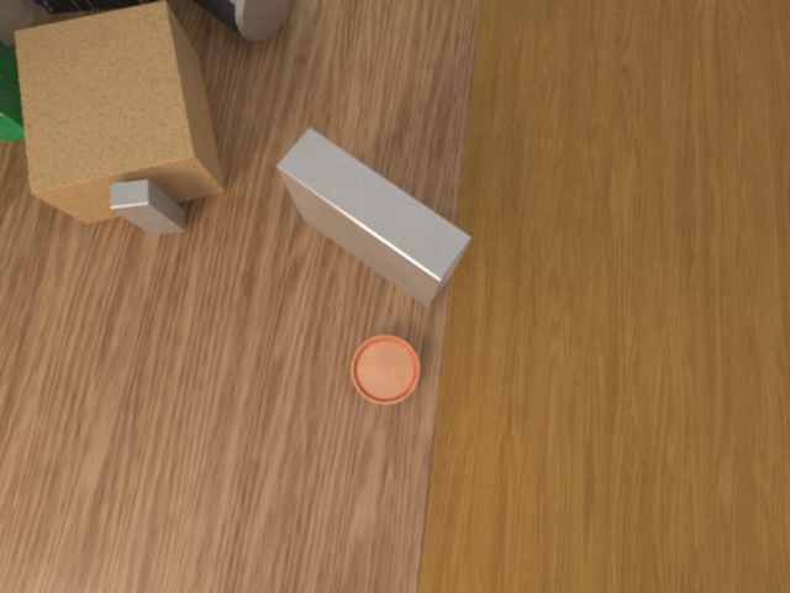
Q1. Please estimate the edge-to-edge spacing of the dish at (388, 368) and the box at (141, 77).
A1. Around 7.7 inches.

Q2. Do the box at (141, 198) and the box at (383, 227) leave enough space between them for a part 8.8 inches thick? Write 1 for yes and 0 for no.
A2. 0

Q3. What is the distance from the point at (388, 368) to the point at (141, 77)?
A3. Around 12.5 inches.

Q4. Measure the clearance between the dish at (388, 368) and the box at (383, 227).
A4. Around 1.4 inches.

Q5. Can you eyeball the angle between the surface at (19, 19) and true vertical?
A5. Around 6 deg.

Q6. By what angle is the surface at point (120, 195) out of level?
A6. Around 0 deg.

